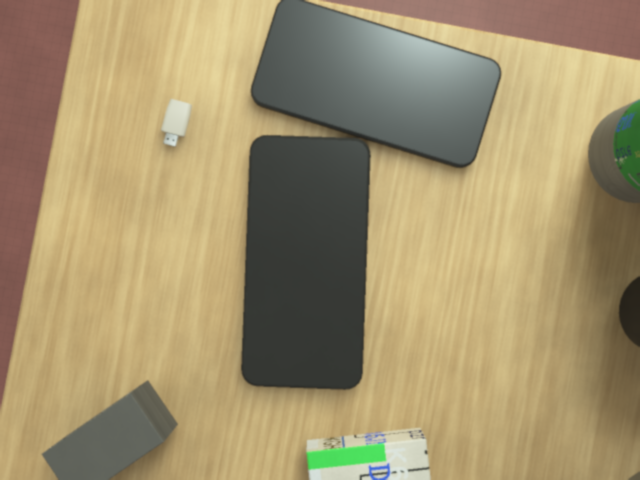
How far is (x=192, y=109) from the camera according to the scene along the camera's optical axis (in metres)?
0.461

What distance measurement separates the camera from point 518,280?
18.10 inches

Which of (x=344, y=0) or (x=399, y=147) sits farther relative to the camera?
(x=344, y=0)

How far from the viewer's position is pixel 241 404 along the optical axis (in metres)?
0.459

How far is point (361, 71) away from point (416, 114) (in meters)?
0.042

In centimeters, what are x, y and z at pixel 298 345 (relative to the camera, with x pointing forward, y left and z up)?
(45.1, 1.3, -6.3)

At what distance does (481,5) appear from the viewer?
1327 mm

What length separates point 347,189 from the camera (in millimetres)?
452

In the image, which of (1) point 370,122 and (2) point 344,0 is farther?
(2) point 344,0

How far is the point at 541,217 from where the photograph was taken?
0.460 meters

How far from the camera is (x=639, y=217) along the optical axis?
0.460 meters

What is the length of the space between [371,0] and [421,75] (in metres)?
0.932

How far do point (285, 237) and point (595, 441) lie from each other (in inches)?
8.88

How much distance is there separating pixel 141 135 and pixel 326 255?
135mm

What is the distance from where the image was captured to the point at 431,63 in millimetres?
453

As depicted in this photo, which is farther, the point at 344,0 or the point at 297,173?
the point at 344,0

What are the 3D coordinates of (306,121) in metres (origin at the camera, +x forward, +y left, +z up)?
(0.461, 0.008, 0.072)
